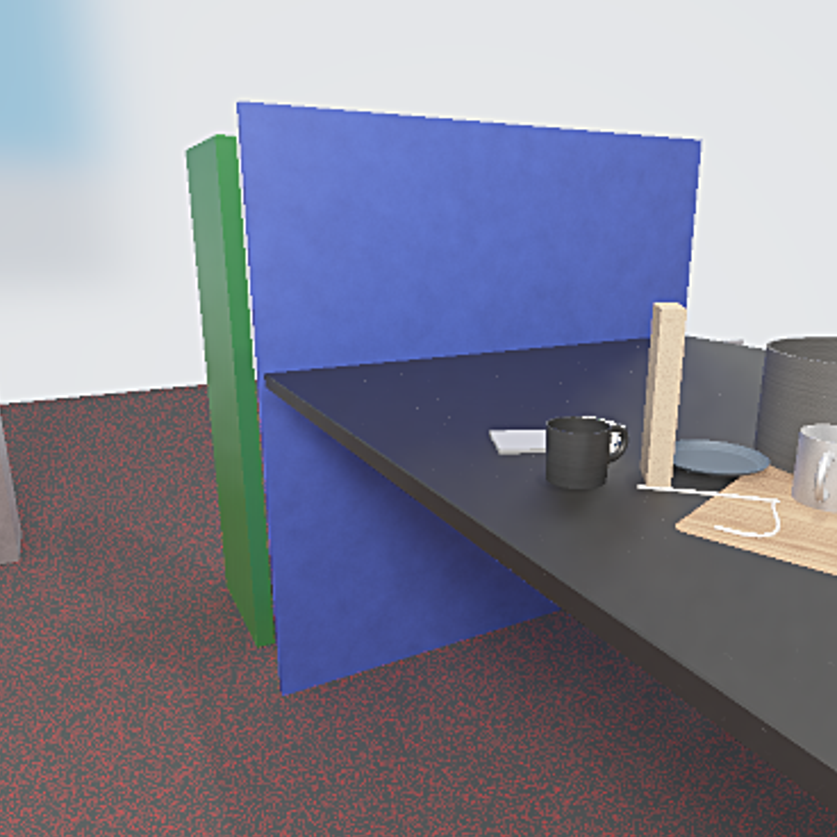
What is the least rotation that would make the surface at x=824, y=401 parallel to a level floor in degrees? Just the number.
90
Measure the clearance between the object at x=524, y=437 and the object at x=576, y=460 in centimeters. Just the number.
7
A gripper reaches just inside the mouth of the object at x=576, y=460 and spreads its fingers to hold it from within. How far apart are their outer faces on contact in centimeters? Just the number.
7
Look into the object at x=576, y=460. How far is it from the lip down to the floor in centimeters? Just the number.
6
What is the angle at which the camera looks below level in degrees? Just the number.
15
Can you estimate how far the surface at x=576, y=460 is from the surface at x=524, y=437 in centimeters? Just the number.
19
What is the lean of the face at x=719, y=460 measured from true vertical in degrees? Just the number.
89
